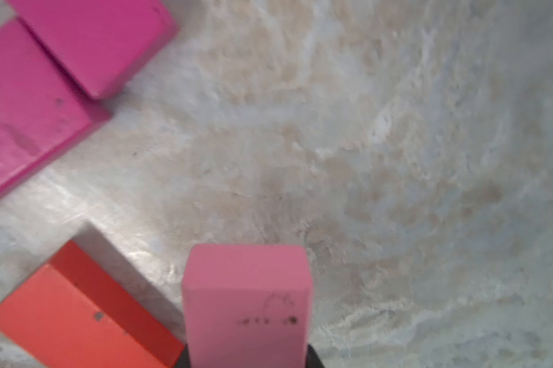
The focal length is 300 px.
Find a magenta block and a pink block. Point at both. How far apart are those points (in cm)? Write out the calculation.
Magenta block: pixel (253, 293), depth ≈ 6.6 cm
Pink block: pixel (0, 113), depth ≈ 7.8 cm
Gap in the image plane ≈ 7.6 cm
Depth gap = 7.8 - 6.6 = 1.2 cm
Distance = sqrt(gap in the image plane^2 + depth gap^2) = sqrt(7.6^2 + 1.2^2) = 7.7 cm
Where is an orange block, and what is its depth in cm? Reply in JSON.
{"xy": [70, 316], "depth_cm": 9.5}
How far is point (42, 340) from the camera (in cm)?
9.7
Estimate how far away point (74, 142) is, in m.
0.089
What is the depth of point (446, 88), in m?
0.103
